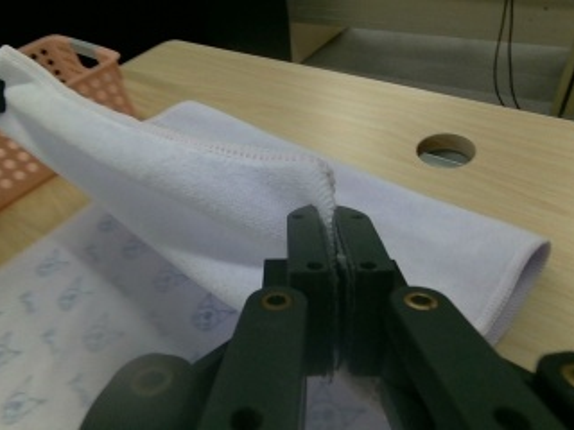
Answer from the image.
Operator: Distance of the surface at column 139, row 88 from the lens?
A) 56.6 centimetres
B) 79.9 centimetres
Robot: A
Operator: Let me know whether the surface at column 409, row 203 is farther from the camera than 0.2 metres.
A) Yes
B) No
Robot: A
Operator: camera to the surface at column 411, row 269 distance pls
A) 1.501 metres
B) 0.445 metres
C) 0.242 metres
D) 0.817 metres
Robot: C
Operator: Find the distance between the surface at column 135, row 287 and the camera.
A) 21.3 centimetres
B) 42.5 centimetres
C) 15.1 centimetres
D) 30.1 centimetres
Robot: D
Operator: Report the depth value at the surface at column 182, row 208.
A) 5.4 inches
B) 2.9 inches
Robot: A
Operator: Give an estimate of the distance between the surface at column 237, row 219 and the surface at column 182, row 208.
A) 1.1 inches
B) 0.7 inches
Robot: A
